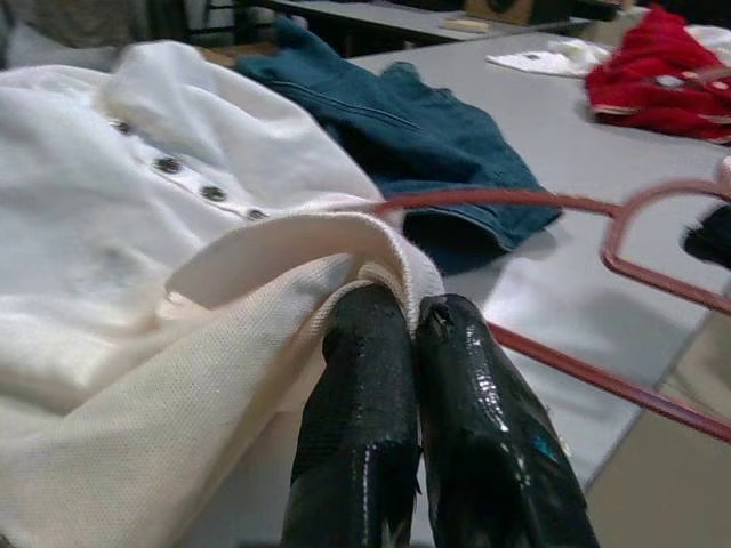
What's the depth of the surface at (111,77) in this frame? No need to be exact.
23 centimeters.
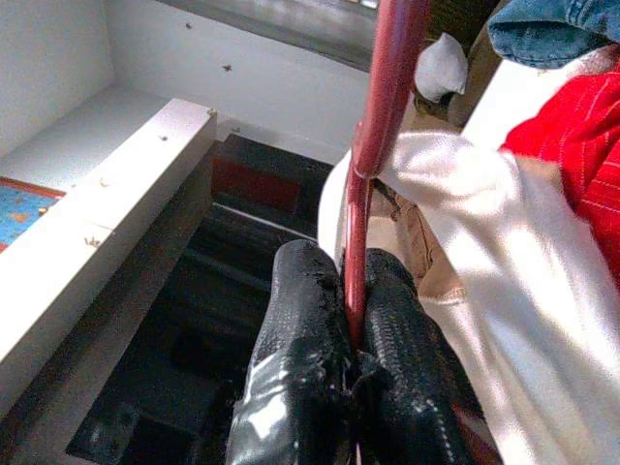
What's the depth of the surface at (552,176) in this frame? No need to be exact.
17 centimeters.
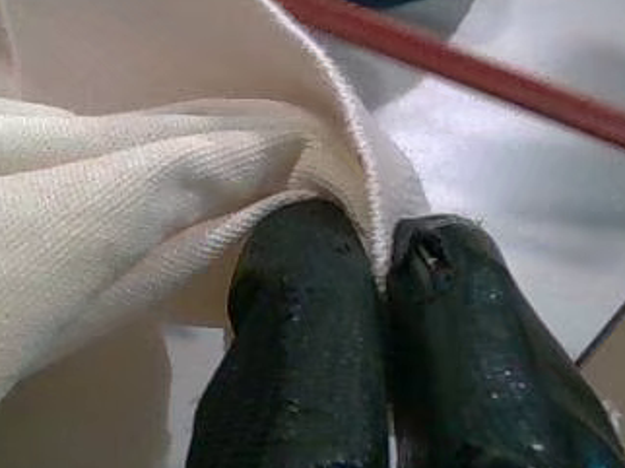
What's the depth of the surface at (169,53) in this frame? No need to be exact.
11 centimeters.
